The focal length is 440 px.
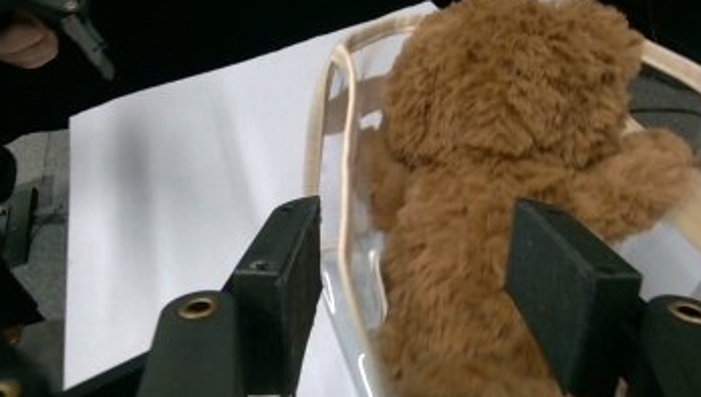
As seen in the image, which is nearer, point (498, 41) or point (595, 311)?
point (595, 311)

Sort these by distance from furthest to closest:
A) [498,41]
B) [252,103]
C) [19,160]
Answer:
[19,160]
[252,103]
[498,41]

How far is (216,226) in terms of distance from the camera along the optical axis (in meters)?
0.423

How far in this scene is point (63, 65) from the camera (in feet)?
3.715

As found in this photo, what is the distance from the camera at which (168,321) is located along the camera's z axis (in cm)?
6.5

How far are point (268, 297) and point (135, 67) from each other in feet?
4.192

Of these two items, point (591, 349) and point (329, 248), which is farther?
point (329, 248)

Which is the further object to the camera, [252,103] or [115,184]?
[252,103]

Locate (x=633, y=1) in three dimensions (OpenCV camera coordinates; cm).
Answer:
(98.8, -69.0, 146.7)

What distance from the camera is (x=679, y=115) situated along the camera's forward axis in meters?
1.368

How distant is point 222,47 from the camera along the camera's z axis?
3.830 ft

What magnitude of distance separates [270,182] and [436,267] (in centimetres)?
29.1

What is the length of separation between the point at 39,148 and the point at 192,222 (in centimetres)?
151.1

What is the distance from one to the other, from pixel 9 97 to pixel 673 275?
1470 millimetres

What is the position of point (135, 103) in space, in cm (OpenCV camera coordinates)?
(-26.5, -11.7, 55.3)

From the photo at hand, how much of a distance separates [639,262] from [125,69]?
1231 mm

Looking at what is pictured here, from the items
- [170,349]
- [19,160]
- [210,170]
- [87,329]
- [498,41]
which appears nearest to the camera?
[170,349]

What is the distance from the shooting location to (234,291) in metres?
0.073

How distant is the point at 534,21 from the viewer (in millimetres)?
216

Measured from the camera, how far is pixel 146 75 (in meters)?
1.195

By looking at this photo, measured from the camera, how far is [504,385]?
16.4 cm

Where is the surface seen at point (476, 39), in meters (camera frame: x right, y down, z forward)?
(0.064, -0.080, 0.217)

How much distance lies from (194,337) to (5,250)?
5.094 feet
